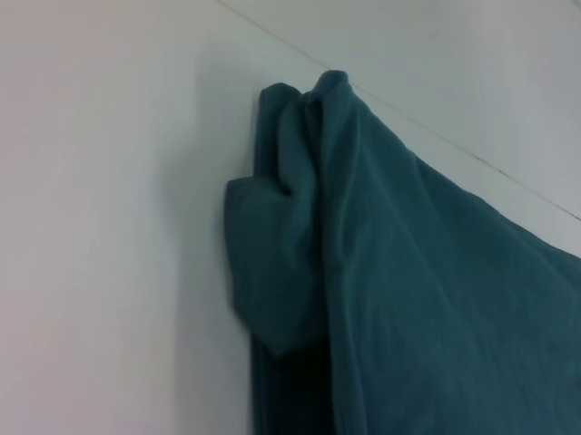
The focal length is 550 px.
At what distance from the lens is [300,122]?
0.836 feet

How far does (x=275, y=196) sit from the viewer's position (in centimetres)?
22.0

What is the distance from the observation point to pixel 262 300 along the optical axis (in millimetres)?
210

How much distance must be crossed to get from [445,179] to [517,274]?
80mm

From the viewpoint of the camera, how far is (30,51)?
0.705 ft

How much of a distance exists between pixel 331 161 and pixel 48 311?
12.2 cm

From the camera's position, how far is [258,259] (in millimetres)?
213

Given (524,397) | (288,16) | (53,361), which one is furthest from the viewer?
(288,16)

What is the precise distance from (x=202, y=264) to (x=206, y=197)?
0.107 ft

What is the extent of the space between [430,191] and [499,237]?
62 mm

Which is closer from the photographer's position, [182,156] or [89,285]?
[89,285]

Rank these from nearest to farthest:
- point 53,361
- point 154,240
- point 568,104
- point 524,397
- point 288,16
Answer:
point 53,361 < point 154,240 < point 524,397 < point 288,16 < point 568,104

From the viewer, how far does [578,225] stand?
49.9 cm

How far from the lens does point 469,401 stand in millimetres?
239

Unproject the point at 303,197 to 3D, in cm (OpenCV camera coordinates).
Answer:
(0.8, -0.9, 21.5)

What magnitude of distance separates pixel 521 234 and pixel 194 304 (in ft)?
0.889

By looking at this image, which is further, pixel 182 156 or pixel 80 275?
pixel 182 156

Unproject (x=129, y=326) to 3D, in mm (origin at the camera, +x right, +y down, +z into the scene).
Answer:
(-52, 35, 186)

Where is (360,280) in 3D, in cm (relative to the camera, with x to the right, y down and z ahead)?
(2.9, 2.3, 21.2)

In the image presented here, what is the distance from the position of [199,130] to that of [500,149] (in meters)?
0.309

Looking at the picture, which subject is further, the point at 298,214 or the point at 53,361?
the point at 298,214

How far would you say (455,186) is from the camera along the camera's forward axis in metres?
0.324

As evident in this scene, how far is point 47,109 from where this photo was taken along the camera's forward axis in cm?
20.7
